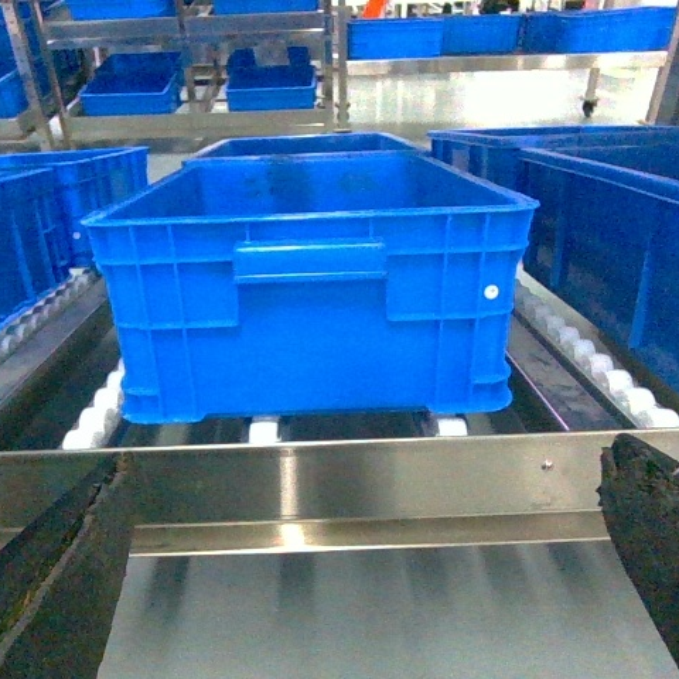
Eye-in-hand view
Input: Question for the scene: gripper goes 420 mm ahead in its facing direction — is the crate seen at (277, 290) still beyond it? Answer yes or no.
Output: no
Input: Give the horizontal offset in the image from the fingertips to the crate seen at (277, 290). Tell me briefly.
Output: About 34 mm left.
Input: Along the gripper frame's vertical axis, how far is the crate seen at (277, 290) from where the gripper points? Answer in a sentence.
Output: The gripper should go 96 mm down.
